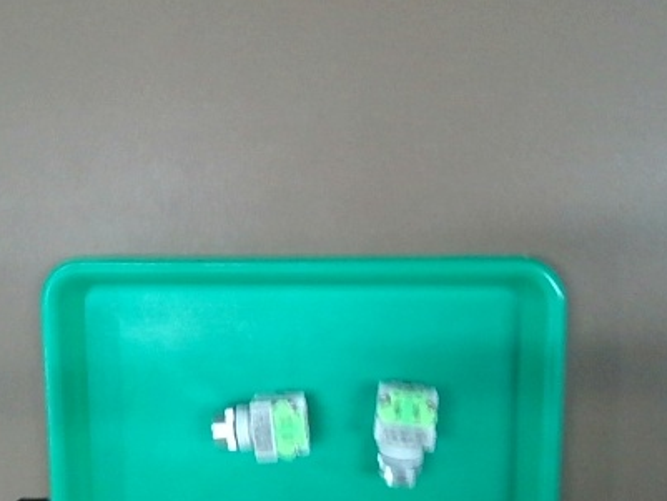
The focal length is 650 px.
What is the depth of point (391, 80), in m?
0.42
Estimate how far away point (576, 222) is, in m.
0.41
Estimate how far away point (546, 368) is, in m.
0.40
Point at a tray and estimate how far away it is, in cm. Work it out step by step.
Pixel: (178, 342)
Opposite edges: (49, 449), (561, 449)
Size in the image = 561 - 49 = 512 px
Physical size ~ 34.1 cm
Depth = focal length * physical size / size in the image = 650 * 34.1 / 512 = 43.3 cm
